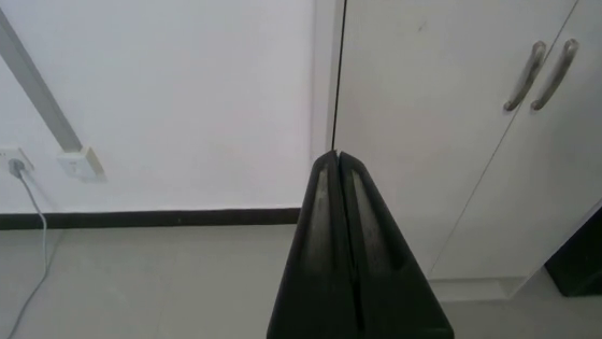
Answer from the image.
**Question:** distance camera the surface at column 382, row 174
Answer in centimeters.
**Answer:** 47.6 centimeters or so.

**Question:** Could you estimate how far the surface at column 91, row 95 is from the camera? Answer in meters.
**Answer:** 0.659 meters or so.

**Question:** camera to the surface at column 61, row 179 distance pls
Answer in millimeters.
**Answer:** Its depth is about 796 millimeters.

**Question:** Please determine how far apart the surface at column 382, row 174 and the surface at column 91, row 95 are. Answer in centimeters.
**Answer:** approx 55.0 centimeters

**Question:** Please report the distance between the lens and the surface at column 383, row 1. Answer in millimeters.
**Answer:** 321 millimeters.

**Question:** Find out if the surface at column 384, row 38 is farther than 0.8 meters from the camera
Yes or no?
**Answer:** No.

